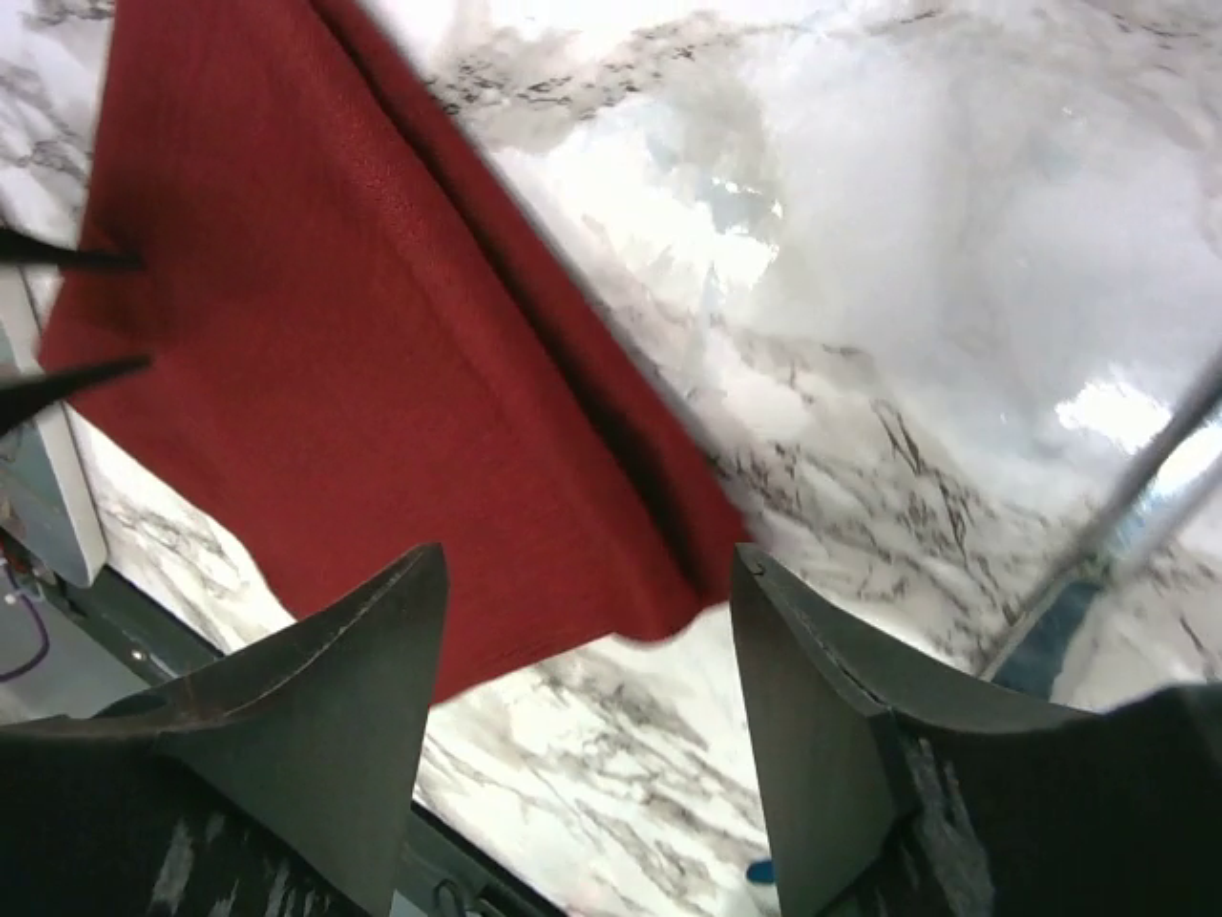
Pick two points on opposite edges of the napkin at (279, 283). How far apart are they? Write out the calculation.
Physical size ~ 25.2 cm
Edges: (109, 57), (556, 653)
Apparent size = sqrt((556 - 109)**2 + (653 - 57)**2) = 745 px
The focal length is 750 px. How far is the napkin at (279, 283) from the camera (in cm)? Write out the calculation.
Distance from the camera = focal length * physical size / apparent size = 750 * 25.2 / 745 = 25.4 cm
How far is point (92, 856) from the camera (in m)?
0.053
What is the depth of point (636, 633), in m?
0.244
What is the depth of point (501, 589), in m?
0.280
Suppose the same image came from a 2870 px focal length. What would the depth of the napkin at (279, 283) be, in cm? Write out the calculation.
Distance from the camera = focal length * physical size / apparent size = 2870 * 25.2 / 745 = 97.1 cm
